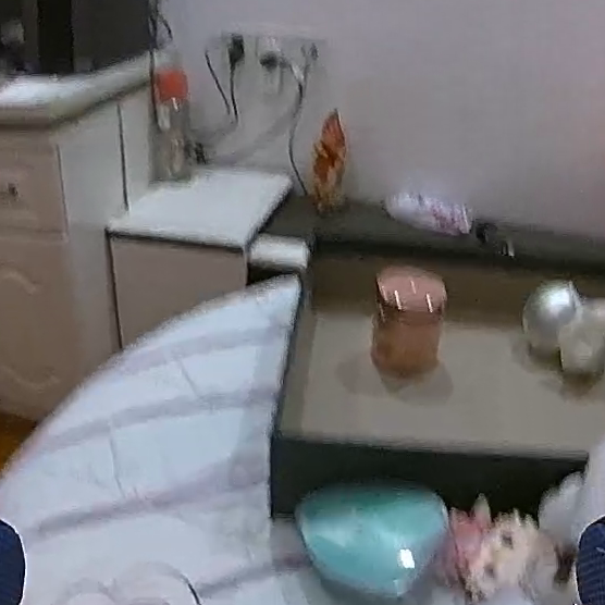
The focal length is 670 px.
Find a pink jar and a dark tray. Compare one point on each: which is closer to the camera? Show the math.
Pink jar: at (409, 320), depth ≈ 41.5 cm
Dark tray: at (513, 480), depth ≈ 30.0 cm
Comparison: 30.0 < 41.5
Closer to the camera: dark tray
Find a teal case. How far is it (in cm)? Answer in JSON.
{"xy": [371, 538], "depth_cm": 27.7}
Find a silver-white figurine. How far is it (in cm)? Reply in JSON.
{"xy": [569, 322], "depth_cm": 42.5}
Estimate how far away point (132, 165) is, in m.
1.400
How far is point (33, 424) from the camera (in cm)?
142.8
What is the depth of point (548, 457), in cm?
29.2
